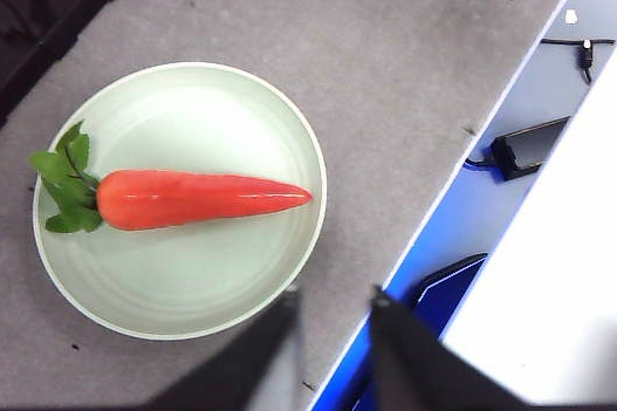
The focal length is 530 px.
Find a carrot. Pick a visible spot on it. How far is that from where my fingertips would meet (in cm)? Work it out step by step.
Where the fingertips would meet: at (334, 303), depth ≈ 13.3 cm
Carrot: at (137, 200), depth ≈ 33.9 cm
Forward = object depth - fingertip depth = 33.9 - 13.3 = 20.6 cm
Right of the fingertips ≈ -12.6 cm
Down from the fingertips ≈ -2.4 cm
Distance = √(forward² + right² + down²) = √(20.6² + (-12.6)² + (-2.4)²) = 24.3 cm
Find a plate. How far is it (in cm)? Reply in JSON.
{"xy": [192, 280], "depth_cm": 36.6}
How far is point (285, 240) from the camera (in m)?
0.370
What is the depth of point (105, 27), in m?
0.429
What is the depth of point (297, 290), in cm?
36.7
